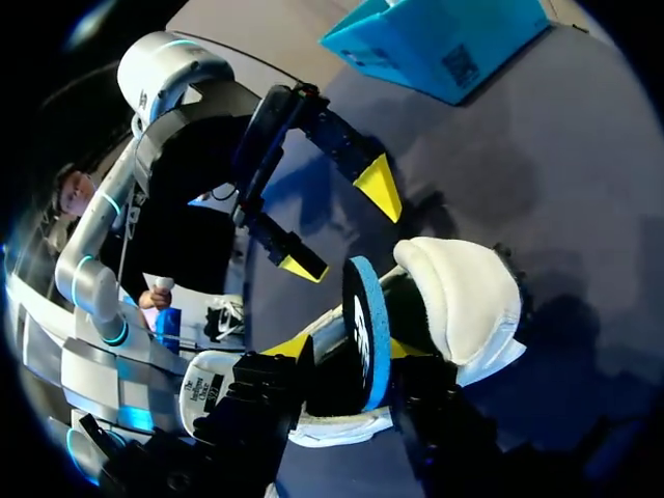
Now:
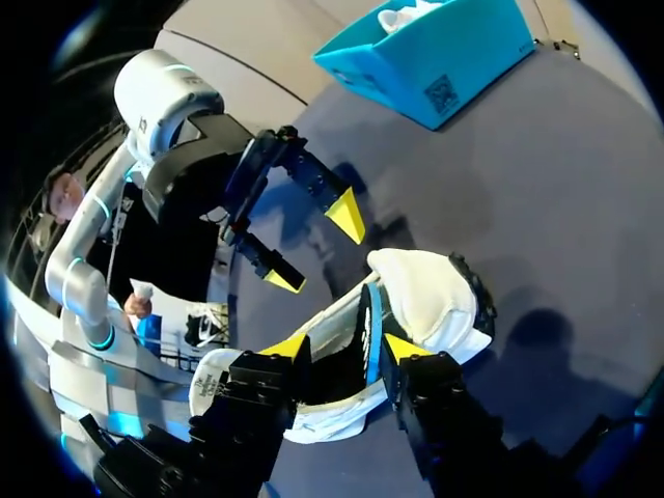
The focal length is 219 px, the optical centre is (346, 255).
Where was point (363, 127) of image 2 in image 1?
[381, 105]
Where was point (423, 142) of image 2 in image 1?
[448, 116]
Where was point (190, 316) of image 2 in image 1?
[210, 309]
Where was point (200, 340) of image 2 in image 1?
[220, 333]
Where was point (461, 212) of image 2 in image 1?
[496, 187]
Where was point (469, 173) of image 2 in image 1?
[501, 146]
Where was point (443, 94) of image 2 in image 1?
[462, 66]
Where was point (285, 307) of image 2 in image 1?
[304, 298]
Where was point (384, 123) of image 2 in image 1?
[403, 100]
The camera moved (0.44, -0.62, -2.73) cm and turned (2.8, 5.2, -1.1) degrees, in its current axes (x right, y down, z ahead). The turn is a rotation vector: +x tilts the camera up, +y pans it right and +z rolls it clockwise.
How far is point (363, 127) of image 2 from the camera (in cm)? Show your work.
In image 1: (381, 105)
Lens distortion: too large to triangulate
Estimated depth ~ 35.5 cm
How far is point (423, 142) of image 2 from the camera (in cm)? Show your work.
In image 1: (448, 116)
Lens distortion: too large to triangulate
Estimated depth ~ 25.1 cm
